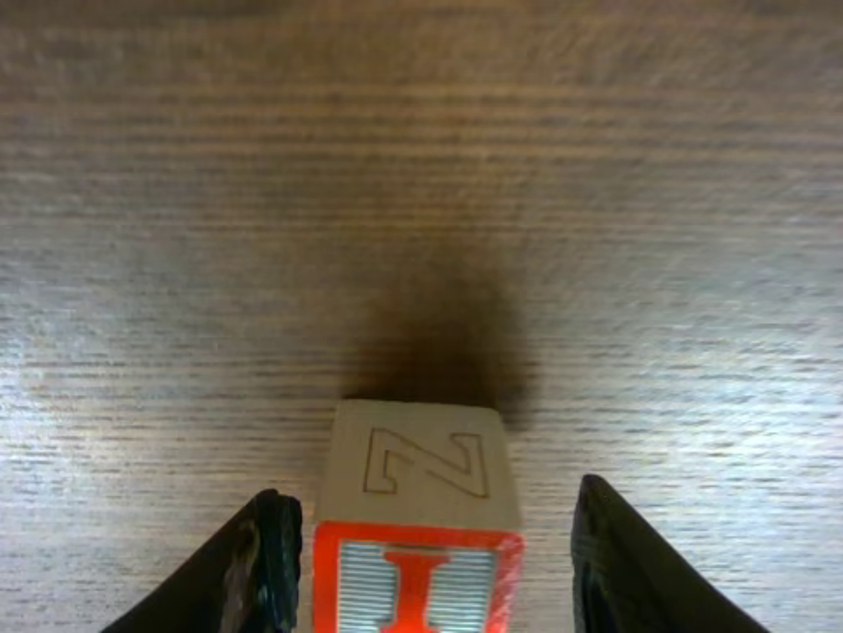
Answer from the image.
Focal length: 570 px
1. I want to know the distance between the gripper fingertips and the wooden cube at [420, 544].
14 mm
